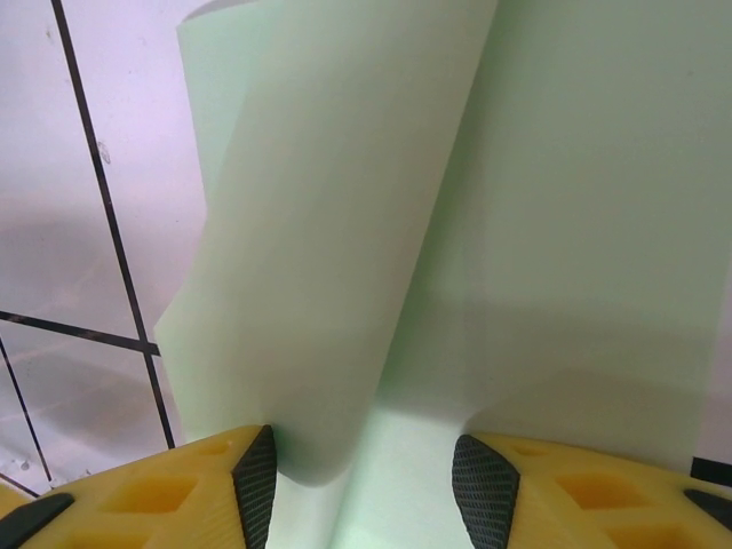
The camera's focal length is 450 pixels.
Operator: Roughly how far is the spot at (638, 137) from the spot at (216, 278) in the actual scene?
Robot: approximately 78 millimeters
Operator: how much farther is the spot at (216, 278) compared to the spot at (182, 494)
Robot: approximately 25 millimeters
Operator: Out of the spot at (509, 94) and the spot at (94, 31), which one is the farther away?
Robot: the spot at (94, 31)
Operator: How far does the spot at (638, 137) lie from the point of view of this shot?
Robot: approximately 56 millimeters
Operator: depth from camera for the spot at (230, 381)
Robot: approximately 102 millimeters
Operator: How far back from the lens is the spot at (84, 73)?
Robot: approximately 100 millimeters
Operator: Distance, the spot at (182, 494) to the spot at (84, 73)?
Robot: approximately 92 millimeters
